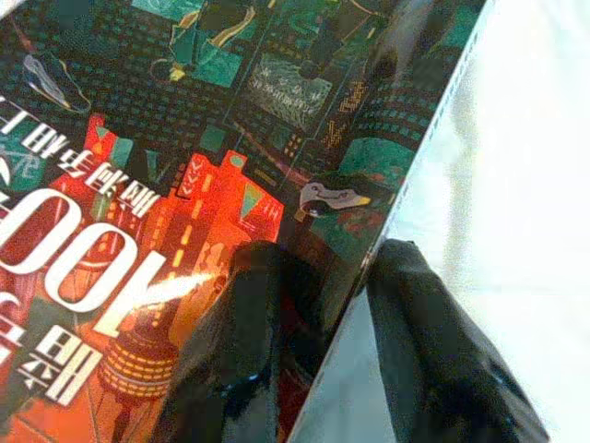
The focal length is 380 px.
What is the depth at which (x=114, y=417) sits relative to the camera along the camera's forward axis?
94 mm

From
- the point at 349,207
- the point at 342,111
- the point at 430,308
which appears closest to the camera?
the point at 430,308

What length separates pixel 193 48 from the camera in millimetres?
119

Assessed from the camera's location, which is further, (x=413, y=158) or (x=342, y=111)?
(x=342, y=111)

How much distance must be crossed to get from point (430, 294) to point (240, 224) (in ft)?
0.198

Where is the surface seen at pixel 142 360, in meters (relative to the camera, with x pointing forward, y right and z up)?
(0.099, -0.041, -0.036)

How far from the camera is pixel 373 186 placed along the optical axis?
0.287 feet

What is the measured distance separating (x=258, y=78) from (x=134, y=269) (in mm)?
69

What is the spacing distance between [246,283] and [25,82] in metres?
0.093

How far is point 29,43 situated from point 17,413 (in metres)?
0.099

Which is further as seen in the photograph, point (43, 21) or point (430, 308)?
point (43, 21)

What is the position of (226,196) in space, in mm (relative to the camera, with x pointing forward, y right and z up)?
(114, -21, 8)

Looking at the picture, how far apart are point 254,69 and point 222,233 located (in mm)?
53

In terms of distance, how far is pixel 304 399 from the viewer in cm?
8.3

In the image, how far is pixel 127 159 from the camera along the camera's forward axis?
0.110m

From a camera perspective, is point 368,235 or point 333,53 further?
point 333,53

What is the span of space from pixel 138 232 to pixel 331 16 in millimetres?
89

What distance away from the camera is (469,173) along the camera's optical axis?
133mm

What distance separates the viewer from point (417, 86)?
0.087m

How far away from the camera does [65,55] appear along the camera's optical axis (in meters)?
0.112

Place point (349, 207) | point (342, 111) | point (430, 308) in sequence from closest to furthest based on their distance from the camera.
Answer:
1. point (430, 308)
2. point (349, 207)
3. point (342, 111)

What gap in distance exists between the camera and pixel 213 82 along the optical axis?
11.9cm

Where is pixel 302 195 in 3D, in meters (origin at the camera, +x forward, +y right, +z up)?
(0.113, 0.002, 0.008)
